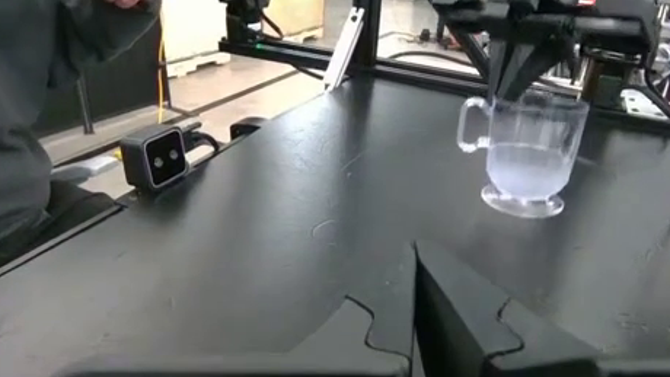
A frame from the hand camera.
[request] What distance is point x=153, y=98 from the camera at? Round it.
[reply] 270cm or so.
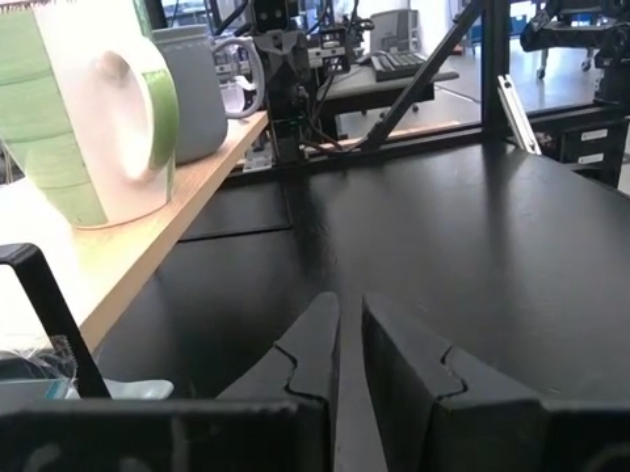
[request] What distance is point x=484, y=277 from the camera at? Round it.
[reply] 37cm or so.
